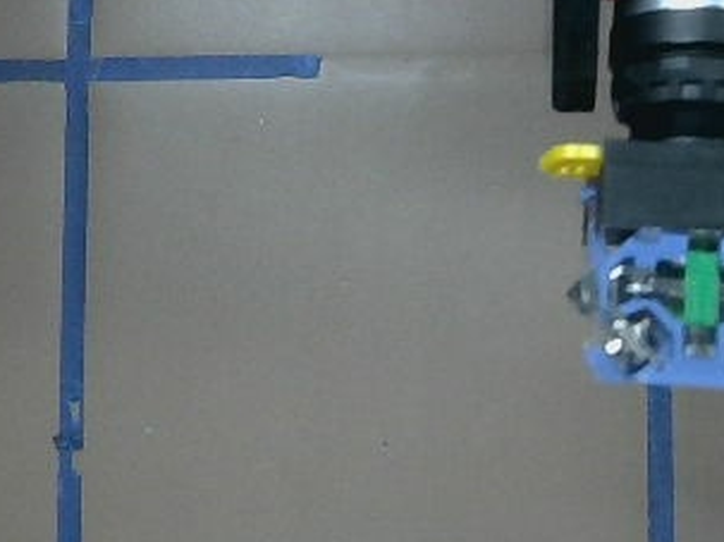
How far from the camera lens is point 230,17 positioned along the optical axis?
1.529 feet

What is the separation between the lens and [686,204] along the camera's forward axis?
13.0 centimetres

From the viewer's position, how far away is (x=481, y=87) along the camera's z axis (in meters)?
0.45

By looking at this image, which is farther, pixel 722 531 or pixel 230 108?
pixel 230 108

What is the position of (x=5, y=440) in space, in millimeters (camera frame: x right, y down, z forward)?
(-144, 69, 482)

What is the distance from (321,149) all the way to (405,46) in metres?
0.05

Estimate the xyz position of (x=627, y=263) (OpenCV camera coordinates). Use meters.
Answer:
(0.032, -0.001, 0.131)

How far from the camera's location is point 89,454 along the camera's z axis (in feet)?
1.56

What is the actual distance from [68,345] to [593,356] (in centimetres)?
37.7

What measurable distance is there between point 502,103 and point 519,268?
0.07m

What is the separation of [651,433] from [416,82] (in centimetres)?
17.0

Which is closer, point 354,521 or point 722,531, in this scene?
point 722,531

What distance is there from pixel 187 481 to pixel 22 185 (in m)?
0.14

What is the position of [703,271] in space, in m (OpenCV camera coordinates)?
(0.040, 0.000, 0.128)

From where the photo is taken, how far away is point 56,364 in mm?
478

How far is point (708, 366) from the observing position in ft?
0.42

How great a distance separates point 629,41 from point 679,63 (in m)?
0.01

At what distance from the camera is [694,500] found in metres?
0.43

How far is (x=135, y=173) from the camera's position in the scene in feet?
1.55

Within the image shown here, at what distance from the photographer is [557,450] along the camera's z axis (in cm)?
43.9

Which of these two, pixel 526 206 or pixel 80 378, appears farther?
pixel 80 378
